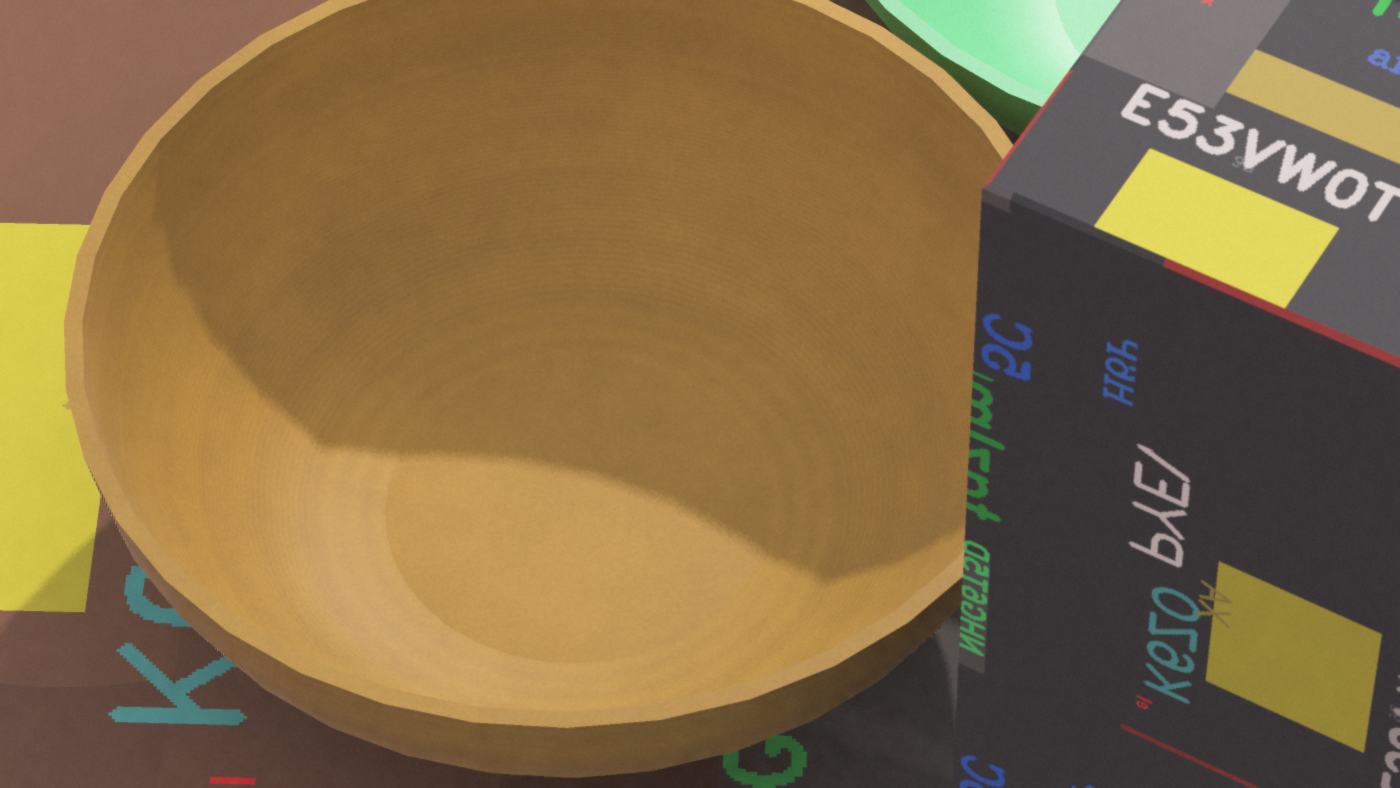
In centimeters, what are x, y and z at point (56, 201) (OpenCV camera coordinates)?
(-11.5, -3.4, 95.9)

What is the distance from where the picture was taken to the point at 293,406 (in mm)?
916

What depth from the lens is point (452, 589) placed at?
0.898m

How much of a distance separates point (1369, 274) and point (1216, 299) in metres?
0.019

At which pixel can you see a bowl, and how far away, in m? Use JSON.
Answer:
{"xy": [546, 368], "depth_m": 0.928}

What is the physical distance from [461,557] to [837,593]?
2.52 inches

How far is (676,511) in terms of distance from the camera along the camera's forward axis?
908 mm

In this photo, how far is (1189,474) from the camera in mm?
690

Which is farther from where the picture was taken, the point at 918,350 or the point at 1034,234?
the point at 918,350

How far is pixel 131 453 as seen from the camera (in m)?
0.879

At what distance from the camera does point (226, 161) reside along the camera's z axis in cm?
91.1

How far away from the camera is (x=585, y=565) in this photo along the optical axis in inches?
35.48

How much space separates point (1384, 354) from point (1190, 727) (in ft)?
0.306

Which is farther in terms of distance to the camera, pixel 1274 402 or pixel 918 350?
pixel 918 350

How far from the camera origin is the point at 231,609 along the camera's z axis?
873mm

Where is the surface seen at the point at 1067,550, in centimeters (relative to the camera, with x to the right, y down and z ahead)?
(4.9, 2.1, 71.7)

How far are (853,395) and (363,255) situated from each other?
0.291 ft
